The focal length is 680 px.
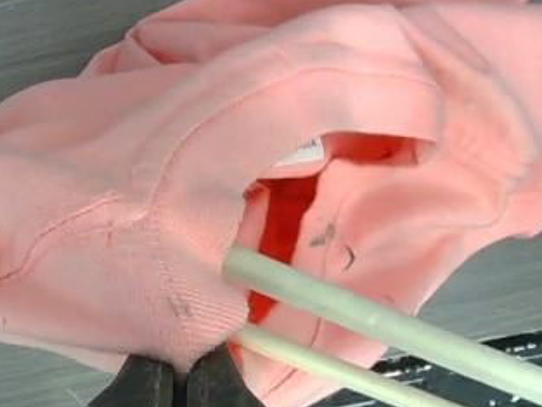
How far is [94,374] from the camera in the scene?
16.87 inches

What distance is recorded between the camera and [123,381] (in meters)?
0.104

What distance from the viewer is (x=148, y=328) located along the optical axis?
0.134 m

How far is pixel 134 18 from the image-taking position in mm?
391

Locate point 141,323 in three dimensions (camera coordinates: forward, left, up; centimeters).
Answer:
(13.6, 2.7, -2.4)

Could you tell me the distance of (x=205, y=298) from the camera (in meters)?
0.133

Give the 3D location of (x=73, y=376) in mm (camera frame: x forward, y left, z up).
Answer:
(425, 129, -113)

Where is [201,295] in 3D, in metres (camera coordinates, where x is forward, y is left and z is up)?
(0.133, 0.014, -0.018)

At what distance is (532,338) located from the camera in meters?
0.469

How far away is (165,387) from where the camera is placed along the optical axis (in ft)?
0.349

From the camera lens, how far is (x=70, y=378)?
425 mm

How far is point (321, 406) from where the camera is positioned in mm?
453

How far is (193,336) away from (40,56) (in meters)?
0.305
